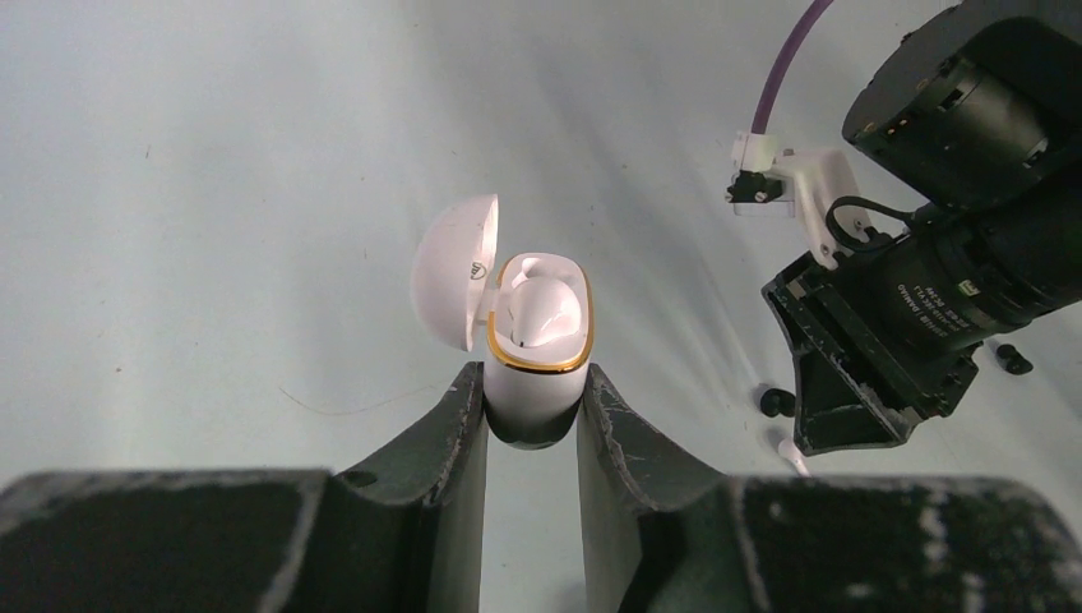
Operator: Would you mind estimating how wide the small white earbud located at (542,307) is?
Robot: 0.6 in
